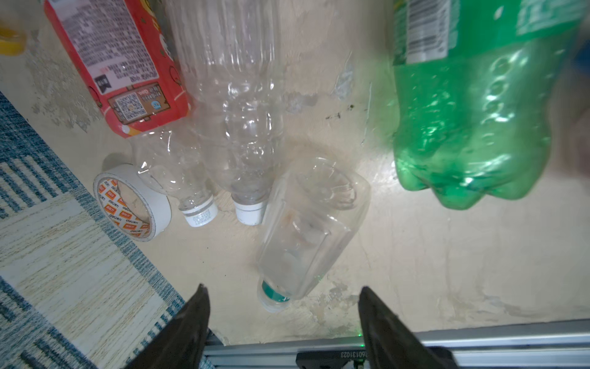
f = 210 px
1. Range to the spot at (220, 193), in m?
0.226 m
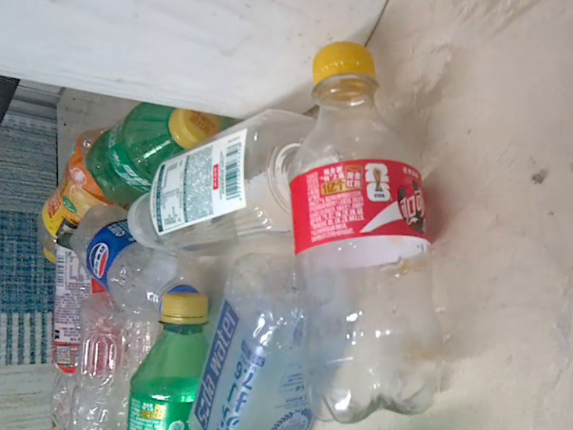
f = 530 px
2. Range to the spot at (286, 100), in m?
0.317 m
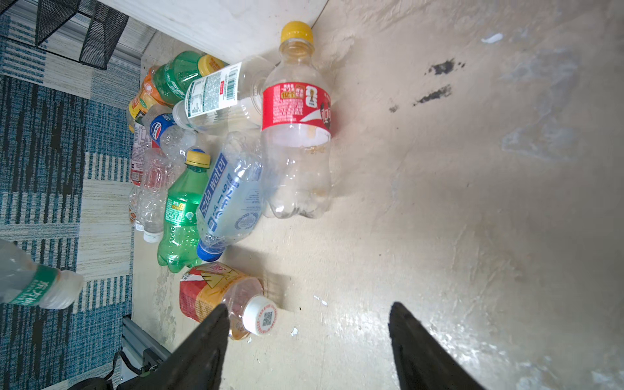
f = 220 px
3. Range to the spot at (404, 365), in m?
0.082 m
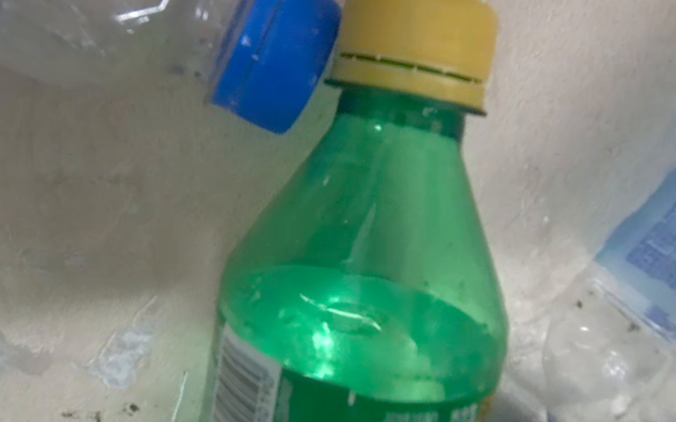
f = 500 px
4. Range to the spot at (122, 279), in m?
0.137 m
